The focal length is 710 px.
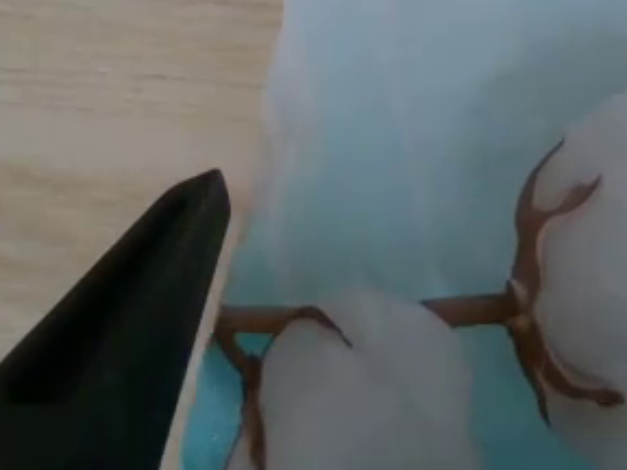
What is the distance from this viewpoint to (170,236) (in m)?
0.107

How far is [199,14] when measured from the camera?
6.88 inches

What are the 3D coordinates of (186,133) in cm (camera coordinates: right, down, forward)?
(-2.9, -2.4, 17.5)

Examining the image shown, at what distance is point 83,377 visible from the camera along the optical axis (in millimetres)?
87

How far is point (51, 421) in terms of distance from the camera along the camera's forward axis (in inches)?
3.14

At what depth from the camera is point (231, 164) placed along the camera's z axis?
17.2 centimetres

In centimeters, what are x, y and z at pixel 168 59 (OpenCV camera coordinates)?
(-3.3, -4.1, 17.7)

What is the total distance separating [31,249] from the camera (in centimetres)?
18.4

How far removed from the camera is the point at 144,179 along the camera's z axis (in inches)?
6.99

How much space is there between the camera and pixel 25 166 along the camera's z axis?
0.185 meters

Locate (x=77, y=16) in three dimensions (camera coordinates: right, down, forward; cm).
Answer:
(-5.5, -5.2, 18.2)

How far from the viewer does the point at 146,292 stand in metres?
0.097
